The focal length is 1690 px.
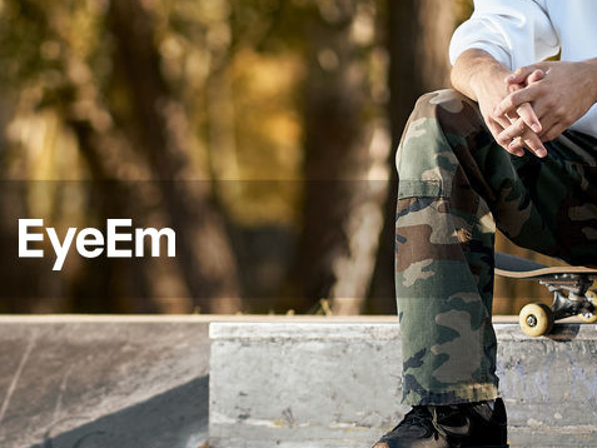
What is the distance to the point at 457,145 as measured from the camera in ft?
10.8

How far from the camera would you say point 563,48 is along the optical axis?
365 centimetres

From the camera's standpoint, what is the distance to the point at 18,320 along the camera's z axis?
553 cm

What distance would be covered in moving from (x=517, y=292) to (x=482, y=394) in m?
11.5

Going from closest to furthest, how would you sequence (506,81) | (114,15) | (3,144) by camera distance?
(506,81) < (114,15) < (3,144)

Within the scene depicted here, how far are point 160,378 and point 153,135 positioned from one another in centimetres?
901

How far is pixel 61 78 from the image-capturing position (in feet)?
45.8

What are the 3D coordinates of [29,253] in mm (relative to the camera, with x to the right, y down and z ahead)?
(-2362, 258, 14772)

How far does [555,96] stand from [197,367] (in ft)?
6.41

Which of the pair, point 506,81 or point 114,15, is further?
point 114,15

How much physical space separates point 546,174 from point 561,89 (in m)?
0.29

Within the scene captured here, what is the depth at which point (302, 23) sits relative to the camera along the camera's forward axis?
17100mm

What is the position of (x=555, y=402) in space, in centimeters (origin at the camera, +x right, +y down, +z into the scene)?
(55, 38, 364)

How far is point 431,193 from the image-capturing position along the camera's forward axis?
10.8 ft

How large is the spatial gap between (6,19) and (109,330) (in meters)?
9.27

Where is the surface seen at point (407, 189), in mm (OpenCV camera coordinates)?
(212, -67, 3319)

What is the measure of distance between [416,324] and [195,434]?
1266mm

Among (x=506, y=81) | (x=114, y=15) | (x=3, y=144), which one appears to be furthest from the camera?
(x=3, y=144)

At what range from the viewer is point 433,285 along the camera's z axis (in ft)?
10.6

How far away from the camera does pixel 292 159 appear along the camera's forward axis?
41.7 meters

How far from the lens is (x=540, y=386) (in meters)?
3.66

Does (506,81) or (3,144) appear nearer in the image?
(506,81)

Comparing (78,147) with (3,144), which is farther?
(3,144)
